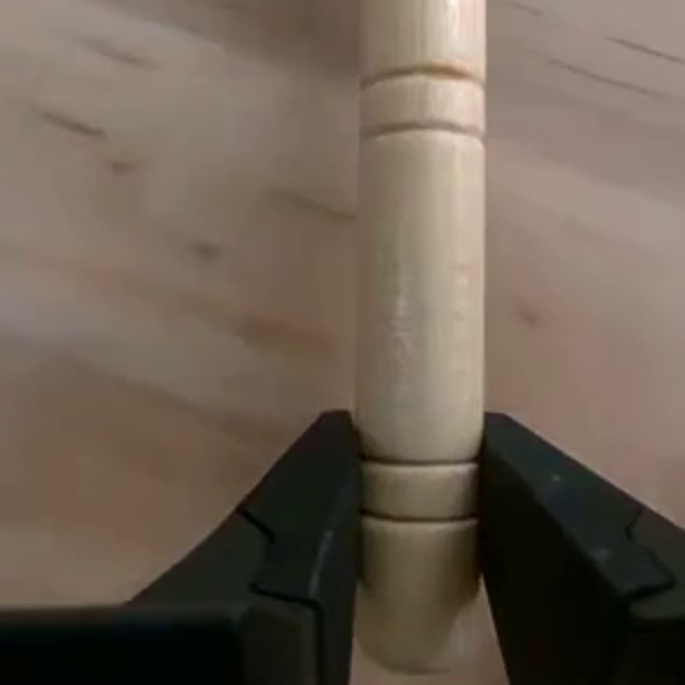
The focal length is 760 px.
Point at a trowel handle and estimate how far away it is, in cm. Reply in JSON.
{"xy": [423, 273], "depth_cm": 9.7}
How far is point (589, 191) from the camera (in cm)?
13.5
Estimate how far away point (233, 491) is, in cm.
13.4
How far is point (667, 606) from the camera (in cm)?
5.7
